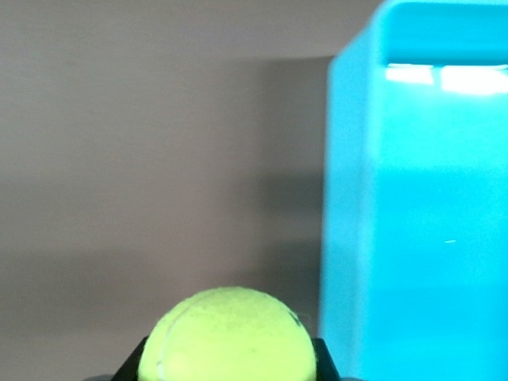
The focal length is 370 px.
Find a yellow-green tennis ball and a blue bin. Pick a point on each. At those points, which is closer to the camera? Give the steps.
Yellow-green tennis ball: pixel (227, 367), depth ≈ 11.4 cm
Blue bin: pixel (443, 290), depth ≈ 33.2 cm
Comparison: 11.4 < 33.2
Closer to the camera: yellow-green tennis ball
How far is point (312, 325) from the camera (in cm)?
32.2
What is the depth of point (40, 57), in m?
0.248
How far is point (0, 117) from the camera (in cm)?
25.2
